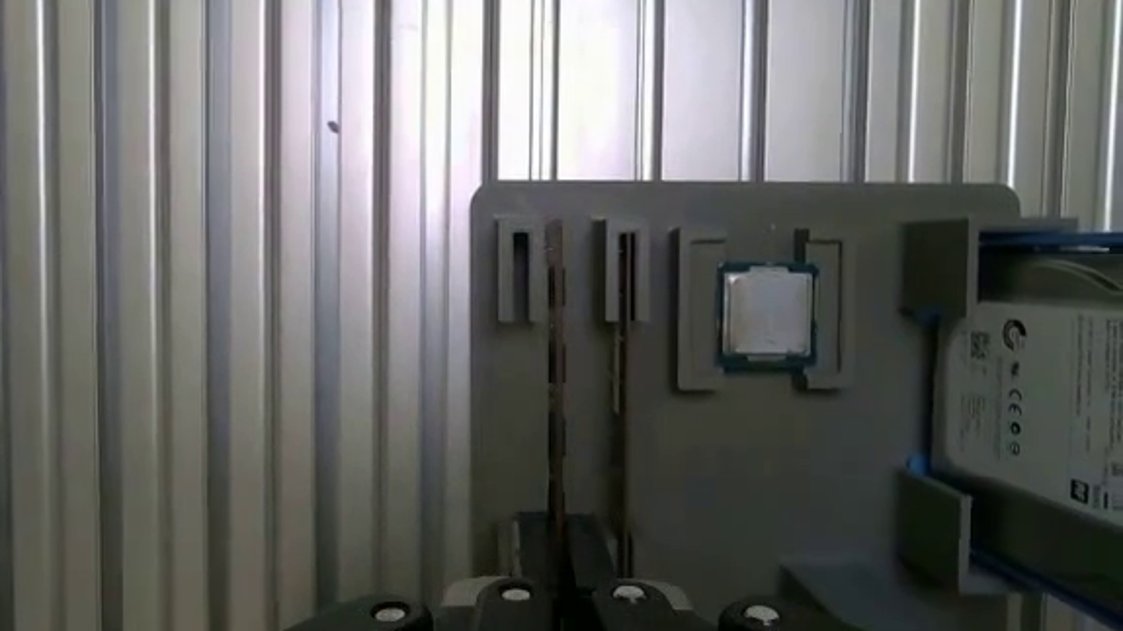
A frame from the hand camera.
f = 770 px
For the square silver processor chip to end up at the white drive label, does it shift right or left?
right
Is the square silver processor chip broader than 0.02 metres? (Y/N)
Y
